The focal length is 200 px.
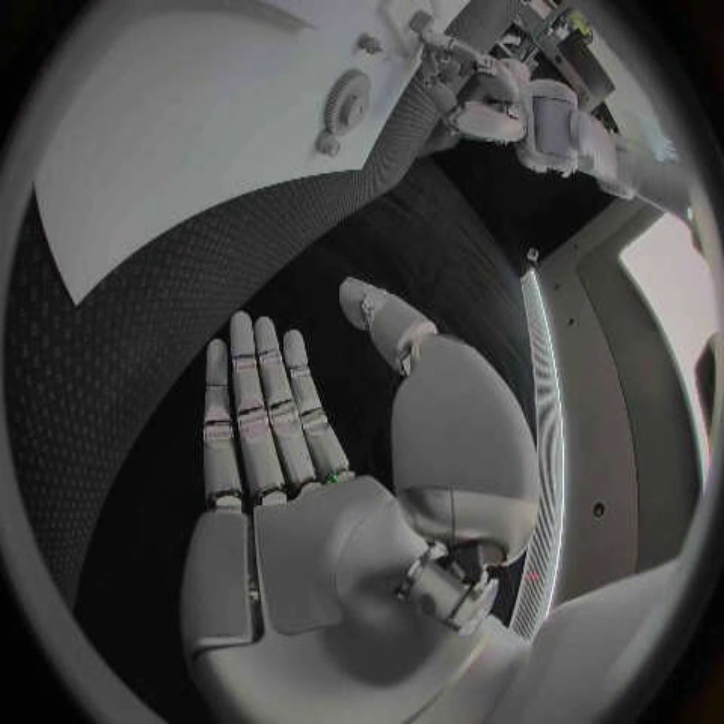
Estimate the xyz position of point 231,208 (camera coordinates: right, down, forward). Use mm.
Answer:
(-103, -100, 130)

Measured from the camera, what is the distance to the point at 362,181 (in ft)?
1.15

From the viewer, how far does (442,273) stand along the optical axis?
1.33m

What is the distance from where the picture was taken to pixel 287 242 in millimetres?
258

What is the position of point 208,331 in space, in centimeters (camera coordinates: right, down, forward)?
(-17.3, -2.8, 20.1)

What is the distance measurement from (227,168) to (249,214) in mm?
58

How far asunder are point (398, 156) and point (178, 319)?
0.55 m

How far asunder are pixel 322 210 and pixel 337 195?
0.04 meters

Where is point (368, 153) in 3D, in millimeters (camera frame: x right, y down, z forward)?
(21, -282, 275)

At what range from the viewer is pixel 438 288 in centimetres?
126.3

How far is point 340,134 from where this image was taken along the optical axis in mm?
160

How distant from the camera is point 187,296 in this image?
0.453 feet

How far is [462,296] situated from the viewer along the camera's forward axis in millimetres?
1380

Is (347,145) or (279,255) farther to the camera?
(279,255)

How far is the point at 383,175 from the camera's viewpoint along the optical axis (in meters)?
0.43

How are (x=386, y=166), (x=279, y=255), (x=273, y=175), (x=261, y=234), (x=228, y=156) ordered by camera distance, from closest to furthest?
(x=228, y=156) < (x=273, y=175) < (x=261, y=234) < (x=279, y=255) < (x=386, y=166)

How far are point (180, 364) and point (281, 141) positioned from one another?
20.3 cm

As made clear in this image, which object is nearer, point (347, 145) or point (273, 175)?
point (273, 175)

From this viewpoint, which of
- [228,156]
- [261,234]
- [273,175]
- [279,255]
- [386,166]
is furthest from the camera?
[386,166]

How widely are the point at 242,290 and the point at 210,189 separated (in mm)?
136

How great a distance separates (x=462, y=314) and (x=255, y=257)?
142.5cm

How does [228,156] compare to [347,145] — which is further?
[347,145]

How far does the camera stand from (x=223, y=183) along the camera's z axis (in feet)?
0.34
